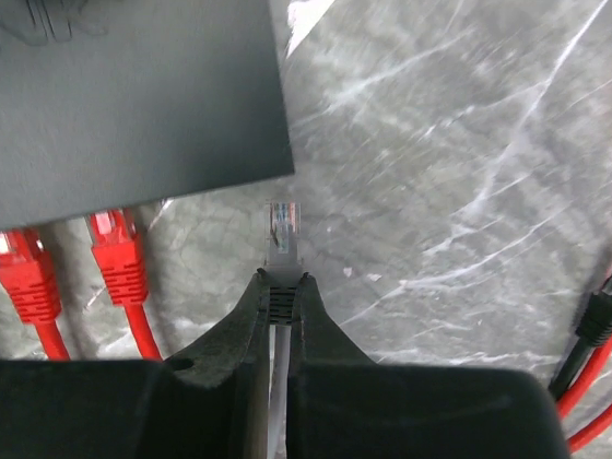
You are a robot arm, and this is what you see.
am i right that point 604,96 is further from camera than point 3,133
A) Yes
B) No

A)

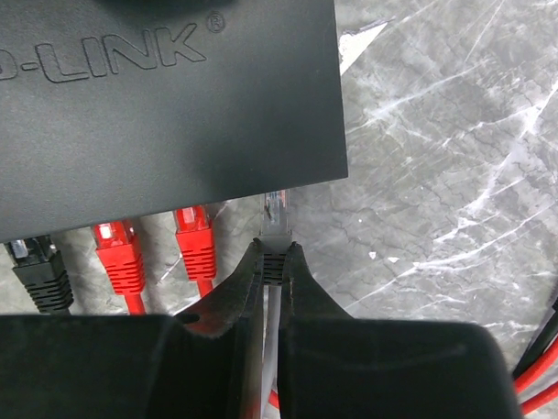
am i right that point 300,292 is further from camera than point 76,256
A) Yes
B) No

B)

